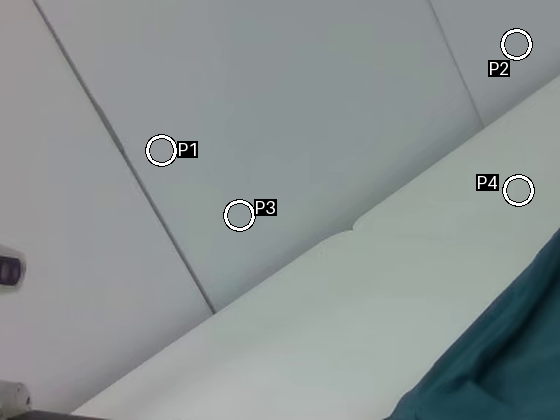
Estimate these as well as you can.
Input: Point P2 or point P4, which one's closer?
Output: point P4
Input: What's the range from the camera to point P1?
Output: 87.0 centimetres
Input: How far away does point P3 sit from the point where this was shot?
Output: 90.7 centimetres
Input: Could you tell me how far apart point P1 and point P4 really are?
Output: 34.3 centimetres
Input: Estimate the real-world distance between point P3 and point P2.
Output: 40.1 centimetres
